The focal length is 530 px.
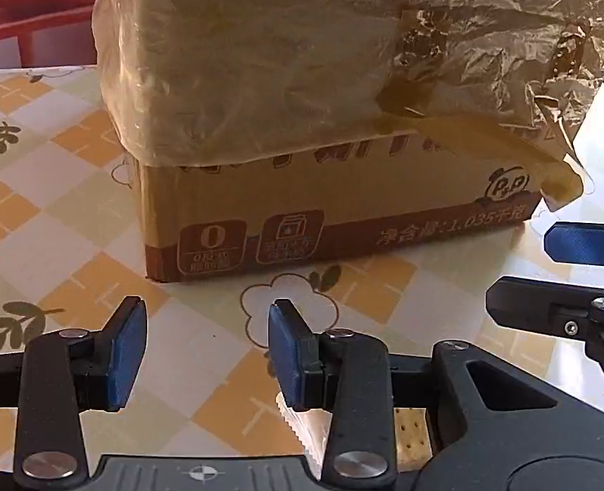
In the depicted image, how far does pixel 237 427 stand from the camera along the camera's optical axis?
25.1 cm

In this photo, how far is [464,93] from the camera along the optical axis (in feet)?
0.806

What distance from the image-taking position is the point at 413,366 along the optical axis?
10.1 centimetres

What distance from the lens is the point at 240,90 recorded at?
8.11 inches

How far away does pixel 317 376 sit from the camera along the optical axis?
101 millimetres

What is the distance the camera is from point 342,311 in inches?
12.10

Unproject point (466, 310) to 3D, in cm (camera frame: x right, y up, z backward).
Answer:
(10.5, -4.2, -32.4)

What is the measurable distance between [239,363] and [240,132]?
123 millimetres

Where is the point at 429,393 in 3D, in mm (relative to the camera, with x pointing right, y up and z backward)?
(25, -29, -98)

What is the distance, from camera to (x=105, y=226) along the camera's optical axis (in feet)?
1.035

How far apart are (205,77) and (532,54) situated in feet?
0.568

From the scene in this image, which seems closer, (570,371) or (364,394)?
(364,394)

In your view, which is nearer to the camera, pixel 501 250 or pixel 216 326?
pixel 216 326

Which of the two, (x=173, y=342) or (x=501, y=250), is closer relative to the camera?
(x=173, y=342)

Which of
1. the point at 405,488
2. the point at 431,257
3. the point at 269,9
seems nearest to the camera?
the point at 405,488

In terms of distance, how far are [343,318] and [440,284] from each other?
7.3cm

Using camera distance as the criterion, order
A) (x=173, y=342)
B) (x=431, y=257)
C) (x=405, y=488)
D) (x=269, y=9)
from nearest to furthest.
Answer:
(x=405, y=488) → (x=269, y=9) → (x=173, y=342) → (x=431, y=257)

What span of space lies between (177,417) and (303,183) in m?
0.132

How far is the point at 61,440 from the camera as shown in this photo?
6.4cm

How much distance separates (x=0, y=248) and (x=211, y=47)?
7.75 inches

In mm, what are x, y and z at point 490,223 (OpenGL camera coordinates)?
(136, 13, -363)

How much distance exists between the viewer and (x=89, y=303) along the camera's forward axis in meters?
0.278

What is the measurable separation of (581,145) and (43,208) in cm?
49.0
